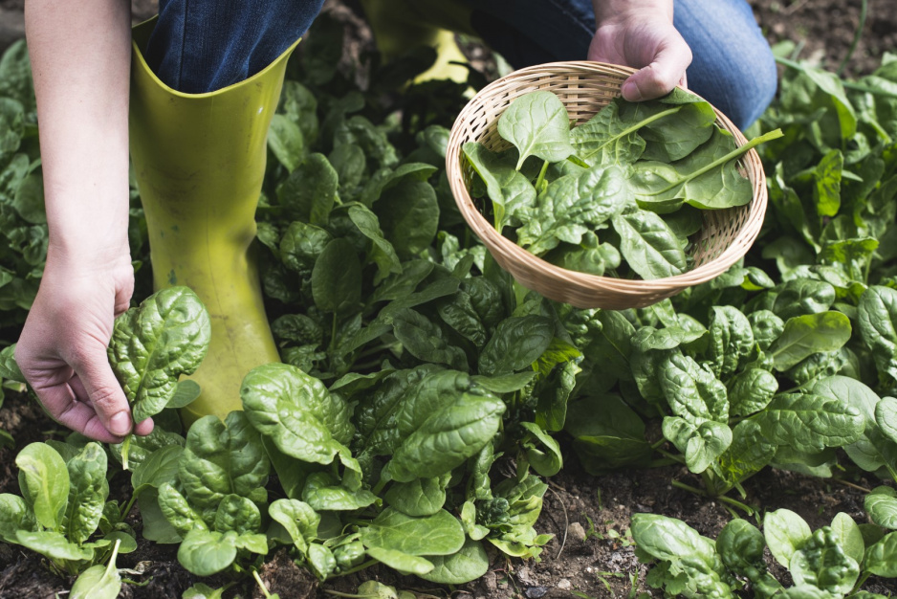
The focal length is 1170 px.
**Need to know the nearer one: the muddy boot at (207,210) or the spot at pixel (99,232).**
the spot at pixel (99,232)

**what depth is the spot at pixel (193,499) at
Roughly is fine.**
83 cm

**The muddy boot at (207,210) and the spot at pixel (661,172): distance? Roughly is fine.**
37 cm

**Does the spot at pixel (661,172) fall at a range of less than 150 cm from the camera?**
yes

